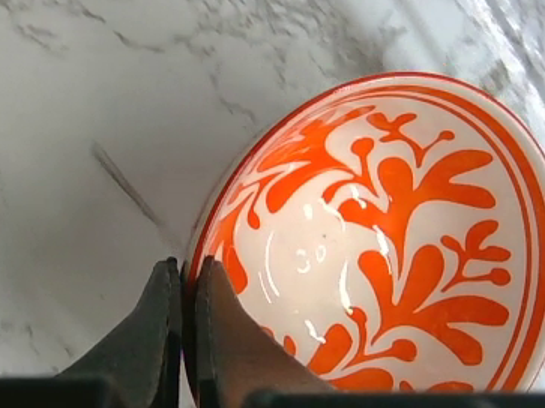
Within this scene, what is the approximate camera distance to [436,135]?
0.570 feet

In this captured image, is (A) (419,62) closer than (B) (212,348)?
No

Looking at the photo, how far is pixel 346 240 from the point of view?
19.4 cm

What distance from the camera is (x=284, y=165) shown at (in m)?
0.172

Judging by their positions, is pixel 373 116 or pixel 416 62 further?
pixel 416 62

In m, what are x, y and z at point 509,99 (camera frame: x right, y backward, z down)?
(0.089, -0.234, -0.040)

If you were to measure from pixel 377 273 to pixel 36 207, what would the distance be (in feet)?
0.380

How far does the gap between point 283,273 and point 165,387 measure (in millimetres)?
116

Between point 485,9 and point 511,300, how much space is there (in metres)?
0.110

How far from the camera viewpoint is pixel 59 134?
19.2 centimetres

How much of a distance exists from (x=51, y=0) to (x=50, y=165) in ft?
0.181

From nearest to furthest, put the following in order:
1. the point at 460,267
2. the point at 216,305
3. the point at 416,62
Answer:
1. the point at 216,305
2. the point at 460,267
3. the point at 416,62

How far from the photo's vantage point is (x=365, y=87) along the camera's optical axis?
147mm

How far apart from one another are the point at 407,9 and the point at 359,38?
2.1 cm

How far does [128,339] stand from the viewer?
0.091m

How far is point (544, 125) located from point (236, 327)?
18.5cm

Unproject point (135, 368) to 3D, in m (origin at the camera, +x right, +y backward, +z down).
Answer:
(-0.019, -0.079, 0.023)

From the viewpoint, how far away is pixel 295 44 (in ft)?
0.690

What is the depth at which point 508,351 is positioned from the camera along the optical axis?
0.182m

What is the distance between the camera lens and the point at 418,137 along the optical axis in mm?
175

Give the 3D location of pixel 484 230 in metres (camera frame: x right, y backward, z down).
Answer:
(0.063, -0.186, 0.008)

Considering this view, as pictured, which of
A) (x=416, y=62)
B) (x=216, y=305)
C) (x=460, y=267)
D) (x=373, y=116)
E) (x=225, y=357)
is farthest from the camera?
(x=416, y=62)
